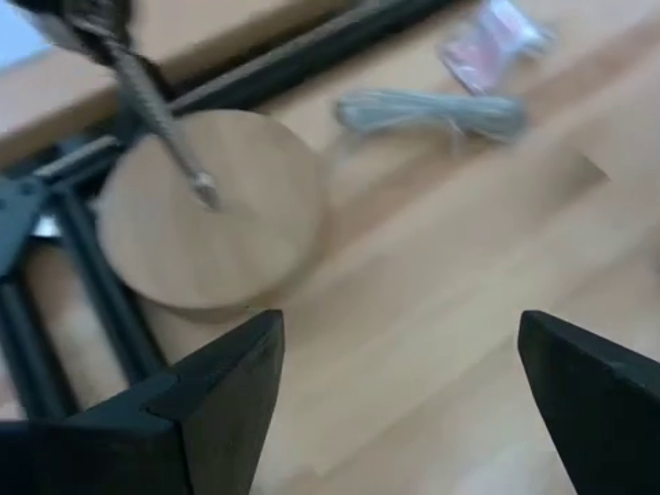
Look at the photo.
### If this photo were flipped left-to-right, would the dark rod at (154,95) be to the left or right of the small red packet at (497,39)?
right

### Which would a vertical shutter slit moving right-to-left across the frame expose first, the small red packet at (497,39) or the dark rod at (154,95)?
the small red packet

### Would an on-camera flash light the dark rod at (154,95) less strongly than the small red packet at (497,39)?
no

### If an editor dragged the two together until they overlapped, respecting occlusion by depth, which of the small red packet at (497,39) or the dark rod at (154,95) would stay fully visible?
the dark rod

